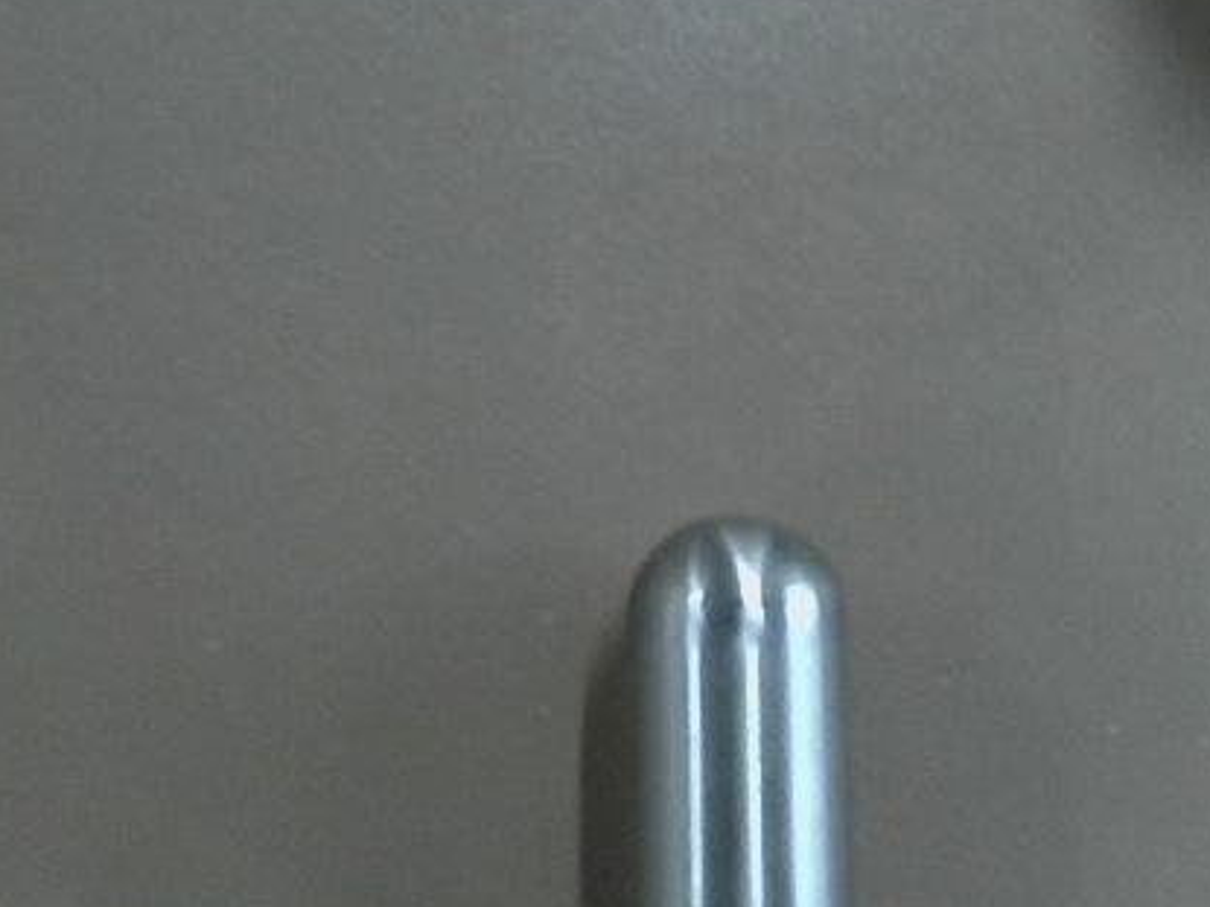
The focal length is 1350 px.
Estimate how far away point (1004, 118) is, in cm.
16.2
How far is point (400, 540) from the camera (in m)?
0.150
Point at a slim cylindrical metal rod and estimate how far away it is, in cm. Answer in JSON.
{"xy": [733, 613], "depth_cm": 12.7}
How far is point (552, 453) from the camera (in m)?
0.152
